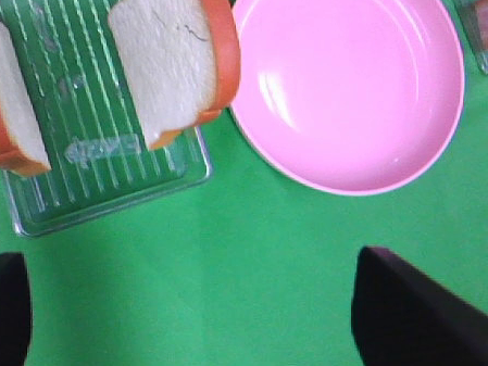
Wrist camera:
Need to know: does aligning with the plate at column 348, row 102 require a leftward move of the jaws? Answer yes or no.
=> no
What three-part shift, in the hand's frame, reaches the bread at column 172, row 24?
=> left by 0.8 centimeters, up by 2.7 centimeters, forward by 22.2 centimeters
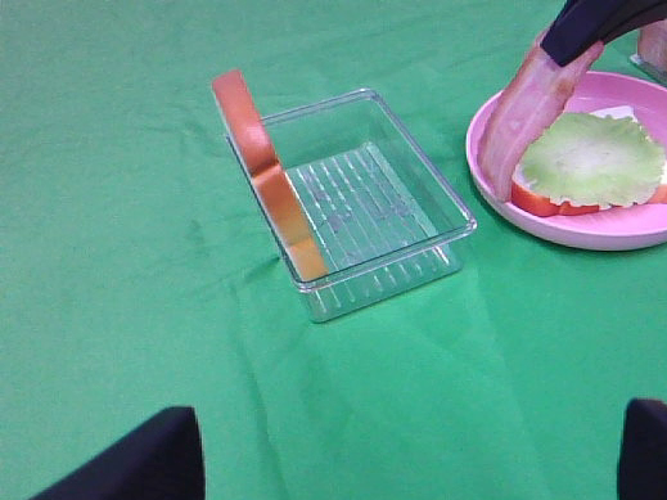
Need to know: does aligning with the bacon at column 532, row 102 require a leftward move of the jaws? Answer yes or no.
=> no
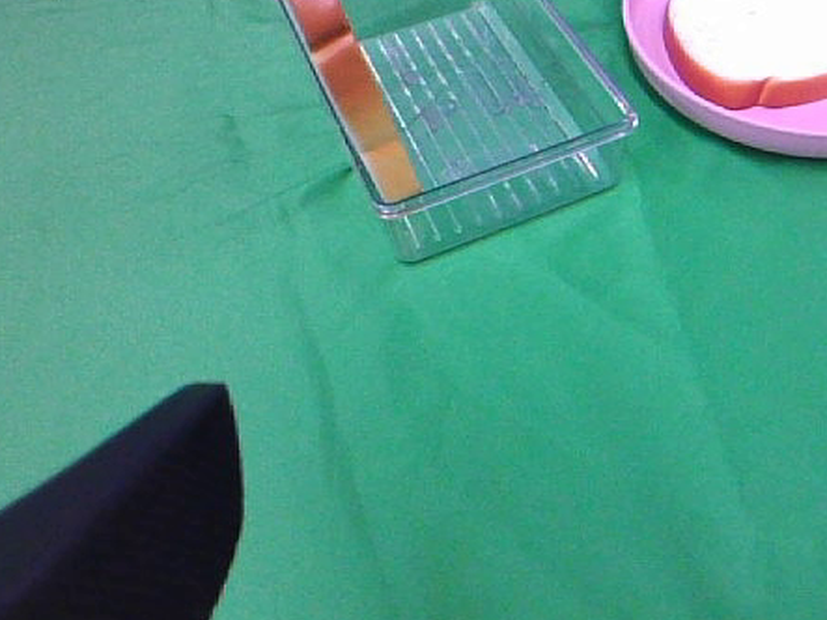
Need to know: does aligning with the bread at column 777, row 34 require a leftward move of the jaws? Answer yes or no.
=> no
